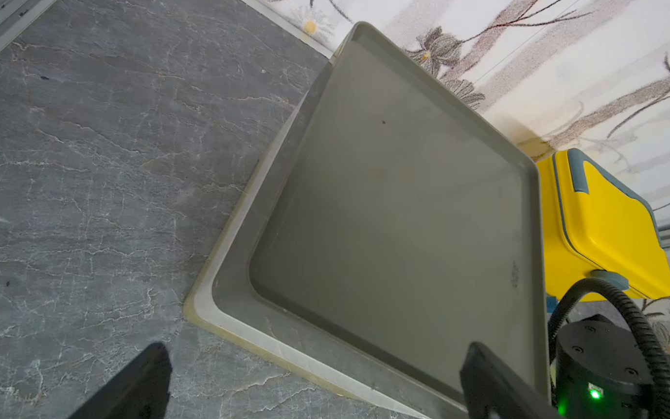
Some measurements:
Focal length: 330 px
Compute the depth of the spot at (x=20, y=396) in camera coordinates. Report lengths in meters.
0.239
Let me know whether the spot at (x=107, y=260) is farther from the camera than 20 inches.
No.
